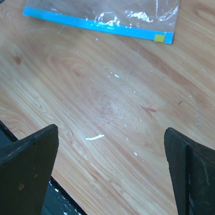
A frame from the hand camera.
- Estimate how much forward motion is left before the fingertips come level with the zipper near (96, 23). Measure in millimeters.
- Roughly 225 mm.
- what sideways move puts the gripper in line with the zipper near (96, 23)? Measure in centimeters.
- Left by 3 cm.
